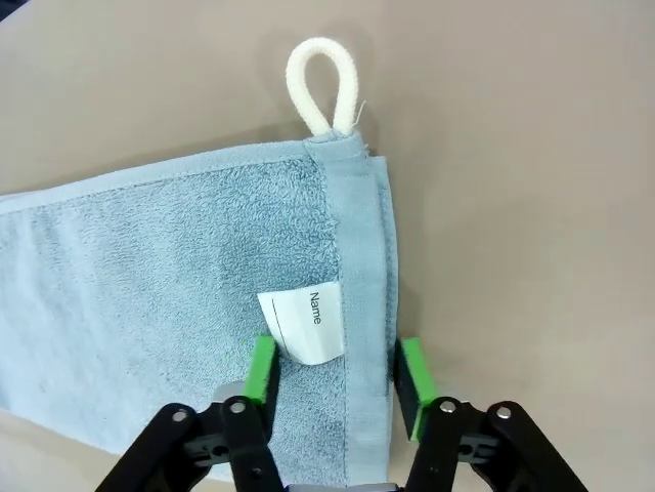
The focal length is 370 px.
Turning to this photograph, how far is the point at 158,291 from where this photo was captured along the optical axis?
0.500 feet

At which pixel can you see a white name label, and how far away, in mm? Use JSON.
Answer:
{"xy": [308, 323], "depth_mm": 132}

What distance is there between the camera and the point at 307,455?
0.153 meters

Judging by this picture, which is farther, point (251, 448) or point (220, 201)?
point (220, 201)

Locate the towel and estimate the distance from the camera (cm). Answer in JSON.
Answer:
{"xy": [155, 267], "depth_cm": 14.9}

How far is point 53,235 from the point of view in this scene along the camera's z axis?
0.507 feet

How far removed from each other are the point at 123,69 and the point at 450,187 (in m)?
0.143

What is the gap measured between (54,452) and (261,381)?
0.288 meters

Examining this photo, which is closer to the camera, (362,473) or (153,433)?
(153,433)

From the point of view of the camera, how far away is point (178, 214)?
0.140 meters

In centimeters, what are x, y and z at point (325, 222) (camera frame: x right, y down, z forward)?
(-0.1, -1.1, 13.1)

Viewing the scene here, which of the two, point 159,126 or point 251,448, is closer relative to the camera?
point 251,448

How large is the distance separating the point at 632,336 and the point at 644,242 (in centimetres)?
4.8

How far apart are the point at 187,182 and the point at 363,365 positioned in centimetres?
9.8

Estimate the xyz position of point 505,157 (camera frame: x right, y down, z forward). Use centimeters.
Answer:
(6.4, -3.5, 12.2)

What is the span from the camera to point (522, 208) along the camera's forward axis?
0.413 feet

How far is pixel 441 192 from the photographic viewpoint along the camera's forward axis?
0.422 feet

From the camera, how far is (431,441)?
0.273 ft

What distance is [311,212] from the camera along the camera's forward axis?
131mm
